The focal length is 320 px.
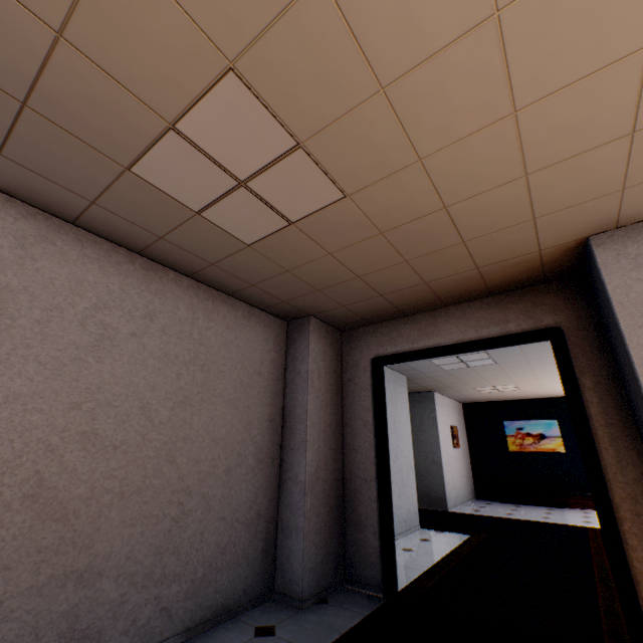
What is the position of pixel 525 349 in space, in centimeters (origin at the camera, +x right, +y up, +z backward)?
(344, -46, -540)

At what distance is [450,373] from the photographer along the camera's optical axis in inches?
280

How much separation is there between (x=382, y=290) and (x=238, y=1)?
103 inches

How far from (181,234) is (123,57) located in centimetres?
129

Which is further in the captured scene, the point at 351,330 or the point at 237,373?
the point at 351,330

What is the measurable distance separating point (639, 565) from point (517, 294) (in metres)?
2.35

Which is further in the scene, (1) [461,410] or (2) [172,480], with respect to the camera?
(1) [461,410]

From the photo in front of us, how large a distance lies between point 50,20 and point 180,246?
5.16ft

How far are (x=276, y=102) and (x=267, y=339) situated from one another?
2.76 metres

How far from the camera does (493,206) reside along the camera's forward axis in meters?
2.28

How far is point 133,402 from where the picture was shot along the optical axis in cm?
259

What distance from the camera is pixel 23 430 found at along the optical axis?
2033 mm

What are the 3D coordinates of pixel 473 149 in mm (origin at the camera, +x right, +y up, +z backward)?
(875, 991, -1849)

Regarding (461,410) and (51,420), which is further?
(461,410)

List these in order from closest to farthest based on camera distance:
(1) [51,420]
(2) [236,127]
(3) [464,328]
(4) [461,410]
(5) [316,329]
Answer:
(2) [236,127], (1) [51,420], (3) [464,328], (5) [316,329], (4) [461,410]

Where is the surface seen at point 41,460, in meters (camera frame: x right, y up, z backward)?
(-1.80, -0.90, -2.07)

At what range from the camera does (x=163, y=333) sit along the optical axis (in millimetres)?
2916

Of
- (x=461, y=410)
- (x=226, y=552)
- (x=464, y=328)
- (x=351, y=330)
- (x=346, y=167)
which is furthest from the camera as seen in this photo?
(x=461, y=410)

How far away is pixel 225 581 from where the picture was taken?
9.49 ft

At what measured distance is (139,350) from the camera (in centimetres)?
271

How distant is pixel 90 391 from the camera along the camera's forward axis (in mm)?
2371

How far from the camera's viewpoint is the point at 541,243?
2676 millimetres

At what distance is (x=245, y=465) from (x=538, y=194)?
136 inches
